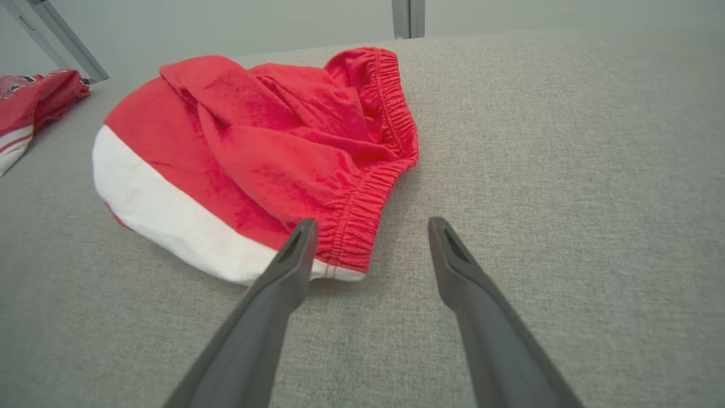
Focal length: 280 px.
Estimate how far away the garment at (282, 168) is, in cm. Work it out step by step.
Physical size ≈ 19.0 cm
Endpoints: (94, 178), (416, 161)
Apparent size = sqrt((416 - 94)^2 + (178 - 161)^2) = 322 px
Distance from the camera = focal length * physical size / apparent size = 280 * 19.0 / 322 = 16.5 cm
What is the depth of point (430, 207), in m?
0.173
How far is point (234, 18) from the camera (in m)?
0.701
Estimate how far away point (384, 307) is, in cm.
14.4
